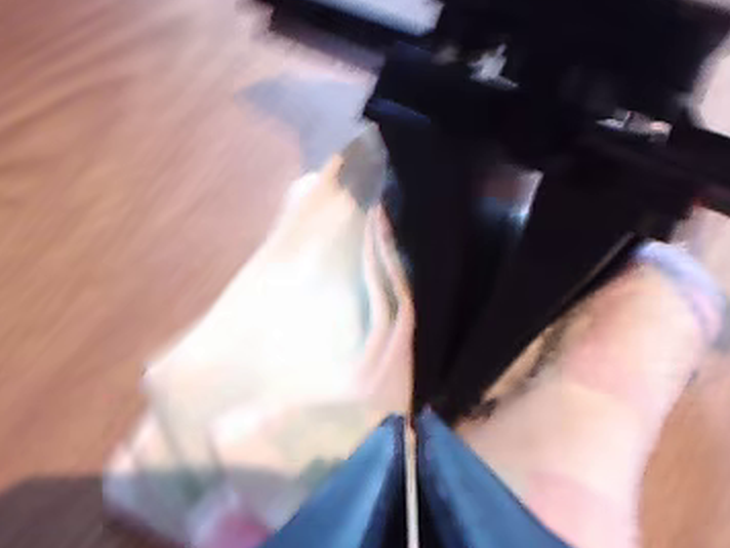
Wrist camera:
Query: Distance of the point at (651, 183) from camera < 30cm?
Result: yep
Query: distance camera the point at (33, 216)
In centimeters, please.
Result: 28.1cm
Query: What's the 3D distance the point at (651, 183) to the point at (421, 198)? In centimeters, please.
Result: 5.5cm
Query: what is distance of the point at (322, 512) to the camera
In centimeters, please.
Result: 10.2cm
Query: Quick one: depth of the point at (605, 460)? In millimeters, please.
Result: 232mm
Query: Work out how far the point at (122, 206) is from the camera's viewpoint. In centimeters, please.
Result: 28.4cm
